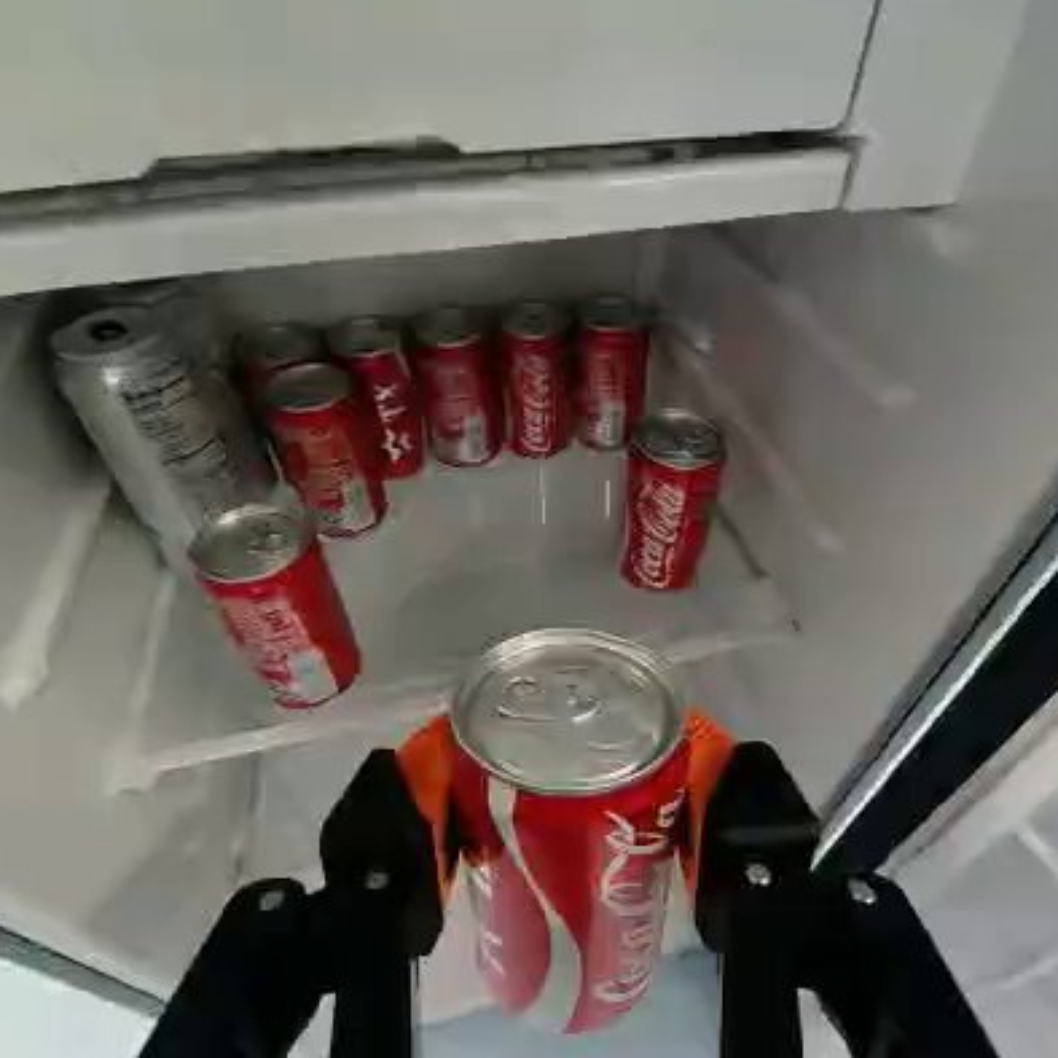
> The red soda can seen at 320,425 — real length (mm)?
close to 110 mm
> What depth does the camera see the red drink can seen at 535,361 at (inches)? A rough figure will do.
About 18 in from the camera.
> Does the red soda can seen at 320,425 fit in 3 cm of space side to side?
no
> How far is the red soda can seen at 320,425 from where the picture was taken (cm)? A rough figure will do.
Somewhere near 39 cm.
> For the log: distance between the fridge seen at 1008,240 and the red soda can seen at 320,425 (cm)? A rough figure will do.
The distance is about 35 cm.
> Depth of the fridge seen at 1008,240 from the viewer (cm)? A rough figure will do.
The camera is 21 cm from the fridge seen at 1008,240.
